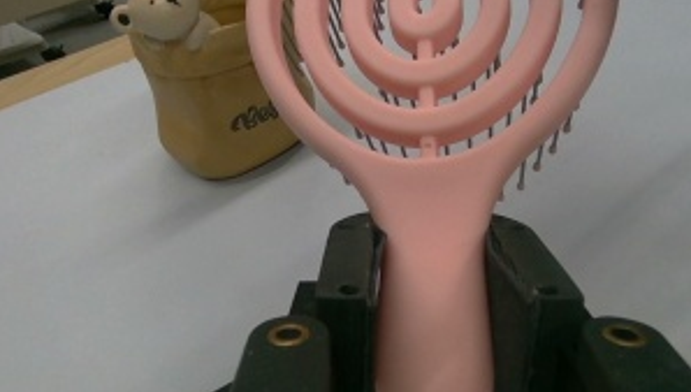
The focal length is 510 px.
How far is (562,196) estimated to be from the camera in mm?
236

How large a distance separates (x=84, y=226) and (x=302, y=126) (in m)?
0.209

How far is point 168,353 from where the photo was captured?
200 millimetres

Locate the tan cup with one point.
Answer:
(221, 89)

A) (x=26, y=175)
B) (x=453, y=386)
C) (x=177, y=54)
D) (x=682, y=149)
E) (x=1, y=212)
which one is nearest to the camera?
(x=453, y=386)

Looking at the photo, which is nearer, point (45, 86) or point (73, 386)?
point (73, 386)

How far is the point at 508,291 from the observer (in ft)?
0.234

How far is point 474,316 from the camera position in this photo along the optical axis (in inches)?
3.09

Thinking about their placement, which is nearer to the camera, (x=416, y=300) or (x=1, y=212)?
(x=416, y=300)

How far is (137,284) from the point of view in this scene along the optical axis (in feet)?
0.746

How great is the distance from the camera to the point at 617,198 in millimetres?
230

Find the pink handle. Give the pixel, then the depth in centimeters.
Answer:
[430,332], 7.7 centimeters

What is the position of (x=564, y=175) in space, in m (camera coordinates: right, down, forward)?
(0.109, -0.010, 0.245)

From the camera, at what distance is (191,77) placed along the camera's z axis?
0.756ft

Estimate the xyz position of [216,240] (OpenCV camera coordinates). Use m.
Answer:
(-0.061, 0.021, 0.242)

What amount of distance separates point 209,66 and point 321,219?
0.277ft

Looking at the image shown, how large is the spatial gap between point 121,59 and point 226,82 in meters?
0.238

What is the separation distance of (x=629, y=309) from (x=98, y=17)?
86.76 inches

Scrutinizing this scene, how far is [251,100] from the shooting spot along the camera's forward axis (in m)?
0.247
